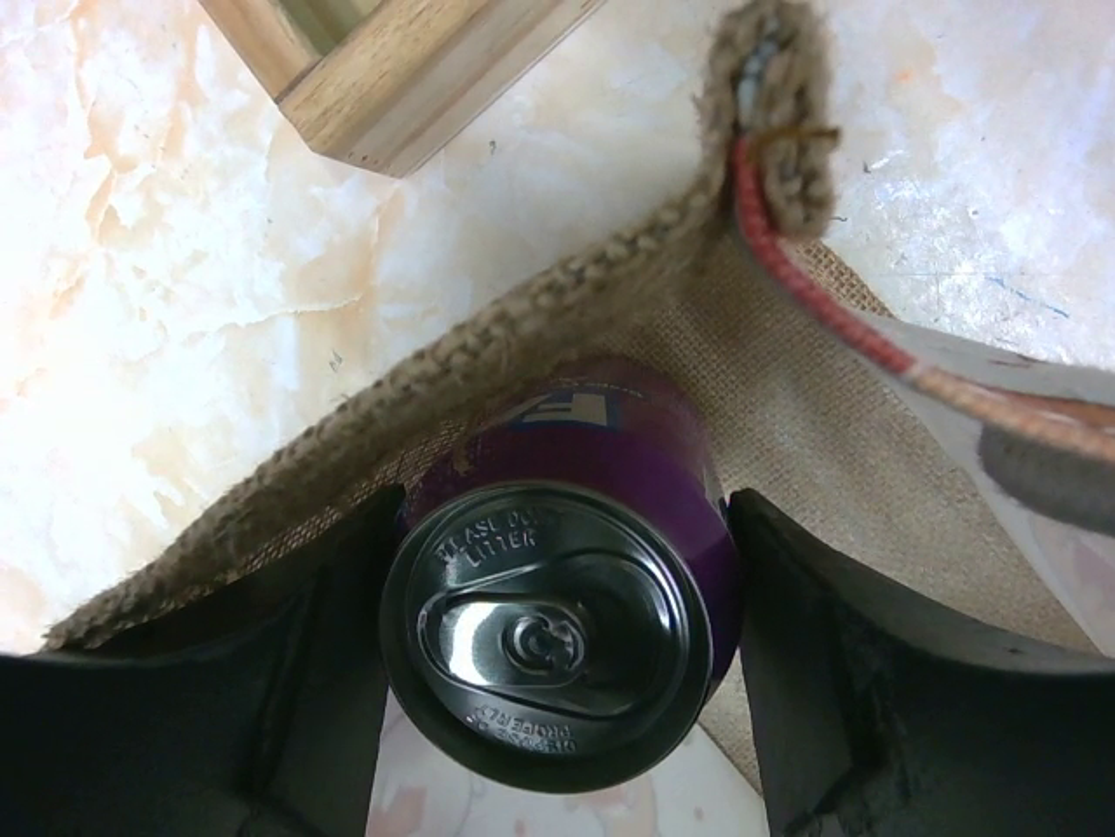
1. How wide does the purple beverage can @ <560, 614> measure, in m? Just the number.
0.059
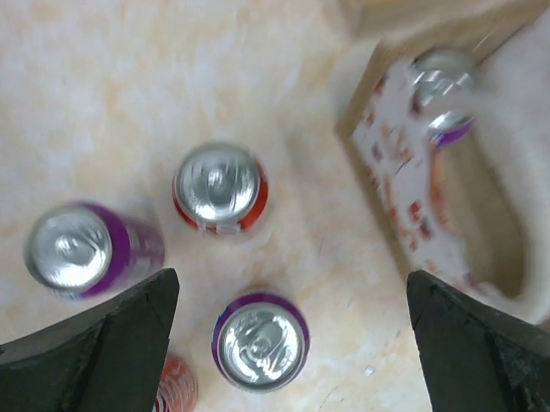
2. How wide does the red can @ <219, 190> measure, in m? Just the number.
0.061
